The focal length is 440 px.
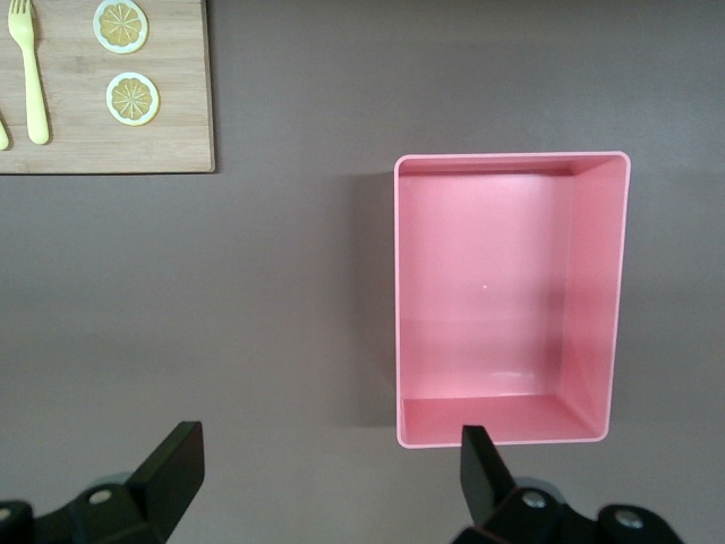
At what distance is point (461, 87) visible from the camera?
0.519 m

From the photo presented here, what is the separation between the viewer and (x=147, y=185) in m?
0.532

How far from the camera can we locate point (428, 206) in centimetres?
54.1

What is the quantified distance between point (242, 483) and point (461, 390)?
1.079 ft

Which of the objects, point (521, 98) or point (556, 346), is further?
point (556, 346)

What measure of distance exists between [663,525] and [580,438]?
45.7 centimetres

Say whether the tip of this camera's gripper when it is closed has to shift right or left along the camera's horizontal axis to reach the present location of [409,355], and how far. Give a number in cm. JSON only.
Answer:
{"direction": "right", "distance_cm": 6.9}

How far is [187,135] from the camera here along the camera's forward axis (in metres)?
0.518

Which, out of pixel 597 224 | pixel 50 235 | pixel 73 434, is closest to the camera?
pixel 597 224

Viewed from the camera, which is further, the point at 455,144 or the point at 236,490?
the point at 236,490

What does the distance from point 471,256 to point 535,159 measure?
0.458ft

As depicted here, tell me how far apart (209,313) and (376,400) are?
0.248m

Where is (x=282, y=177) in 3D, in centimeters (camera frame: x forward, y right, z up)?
(53.4, -10.1, 11.7)

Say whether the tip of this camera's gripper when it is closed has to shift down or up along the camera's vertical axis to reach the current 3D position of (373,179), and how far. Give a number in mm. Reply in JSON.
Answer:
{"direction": "up", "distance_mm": 175}

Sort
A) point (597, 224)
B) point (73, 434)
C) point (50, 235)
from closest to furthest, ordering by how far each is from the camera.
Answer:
point (597, 224) → point (50, 235) → point (73, 434)

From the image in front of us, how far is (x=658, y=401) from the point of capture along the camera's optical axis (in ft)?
1.948

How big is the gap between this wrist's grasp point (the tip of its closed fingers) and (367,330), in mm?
407

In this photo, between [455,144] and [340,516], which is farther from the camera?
[340,516]

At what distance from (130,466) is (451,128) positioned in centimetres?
61.7

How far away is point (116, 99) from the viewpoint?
0.508m

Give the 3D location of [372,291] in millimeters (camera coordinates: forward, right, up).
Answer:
(561, 9, -23)

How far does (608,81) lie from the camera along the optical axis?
0.520m

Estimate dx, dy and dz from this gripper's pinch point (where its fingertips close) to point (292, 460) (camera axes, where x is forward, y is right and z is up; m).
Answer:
(0.437, -0.089, -0.198)

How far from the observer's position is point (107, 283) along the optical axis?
0.553 meters

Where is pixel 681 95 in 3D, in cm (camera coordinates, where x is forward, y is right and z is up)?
(52.4, 38.1, 21.5)

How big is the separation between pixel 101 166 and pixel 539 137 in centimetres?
53.0

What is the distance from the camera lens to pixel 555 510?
0.101 metres
